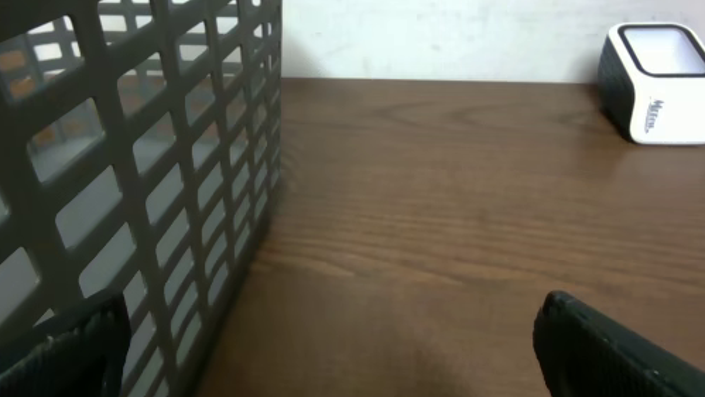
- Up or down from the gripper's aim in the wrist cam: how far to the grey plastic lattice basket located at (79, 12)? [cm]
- Approximately 5.4 cm up.
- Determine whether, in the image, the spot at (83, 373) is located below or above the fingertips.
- In the image, the spot at (83, 373) is below the fingertips.
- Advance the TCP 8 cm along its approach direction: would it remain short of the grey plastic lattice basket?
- No
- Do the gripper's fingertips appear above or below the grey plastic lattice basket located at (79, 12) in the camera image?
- The gripper's fingertips appear below the grey plastic lattice basket located at (79, 12) in the camera image.
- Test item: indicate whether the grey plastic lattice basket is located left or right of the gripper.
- Left, that's it.
